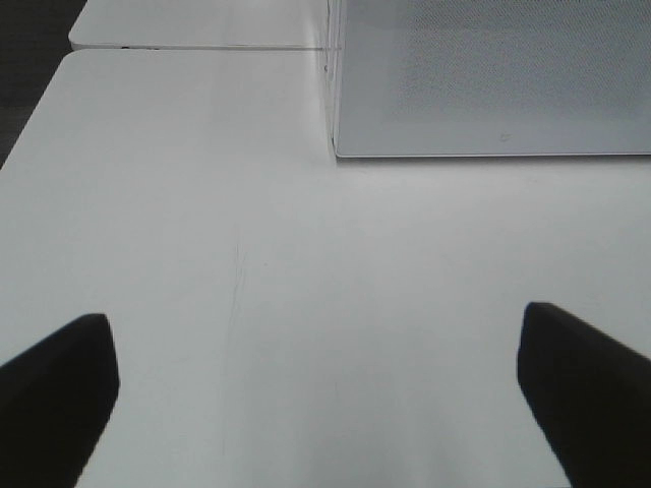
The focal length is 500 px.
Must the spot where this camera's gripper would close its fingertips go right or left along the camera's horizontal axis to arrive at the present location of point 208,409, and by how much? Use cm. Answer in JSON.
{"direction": "left", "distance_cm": 7.8}

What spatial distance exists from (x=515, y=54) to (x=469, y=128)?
7.9cm

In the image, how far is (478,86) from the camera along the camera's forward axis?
44.4 cm

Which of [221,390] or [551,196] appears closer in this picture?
[221,390]

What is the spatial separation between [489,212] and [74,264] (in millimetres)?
368

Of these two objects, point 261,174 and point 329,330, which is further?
point 261,174

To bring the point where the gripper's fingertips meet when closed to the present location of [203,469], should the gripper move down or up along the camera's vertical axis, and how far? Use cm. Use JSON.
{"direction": "down", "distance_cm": 12.3}

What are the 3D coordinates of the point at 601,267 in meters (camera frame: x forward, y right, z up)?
(0.425, 0.233, -0.039)

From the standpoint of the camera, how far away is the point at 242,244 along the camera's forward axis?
1.448 feet

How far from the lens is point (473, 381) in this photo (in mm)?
358

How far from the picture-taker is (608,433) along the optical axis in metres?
0.090

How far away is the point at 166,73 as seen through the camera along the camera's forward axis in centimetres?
62.2

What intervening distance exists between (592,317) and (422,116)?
219mm

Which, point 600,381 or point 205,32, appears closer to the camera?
point 600,381

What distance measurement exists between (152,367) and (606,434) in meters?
0.330

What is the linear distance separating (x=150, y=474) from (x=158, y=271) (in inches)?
6.26

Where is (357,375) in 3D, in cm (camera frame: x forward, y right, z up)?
(36.1, 2.4, -11.0)

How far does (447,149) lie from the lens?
0.495 m

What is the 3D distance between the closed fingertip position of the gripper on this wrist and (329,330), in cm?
26.9

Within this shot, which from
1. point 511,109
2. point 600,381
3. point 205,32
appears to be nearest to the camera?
point 600,381

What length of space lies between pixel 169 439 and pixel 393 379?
6.12 inches

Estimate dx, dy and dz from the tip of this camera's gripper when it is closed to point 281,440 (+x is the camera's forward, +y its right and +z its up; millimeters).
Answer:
(209, -28, -111)

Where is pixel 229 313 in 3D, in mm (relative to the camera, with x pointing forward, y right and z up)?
(394, -74, -72)

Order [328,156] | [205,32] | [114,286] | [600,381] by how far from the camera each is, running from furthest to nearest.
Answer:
[205,32] → [328,156] → [114,286] → [600,381]

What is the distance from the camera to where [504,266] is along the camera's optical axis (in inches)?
16.74

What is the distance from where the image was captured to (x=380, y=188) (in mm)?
487

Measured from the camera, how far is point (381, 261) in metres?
0.429
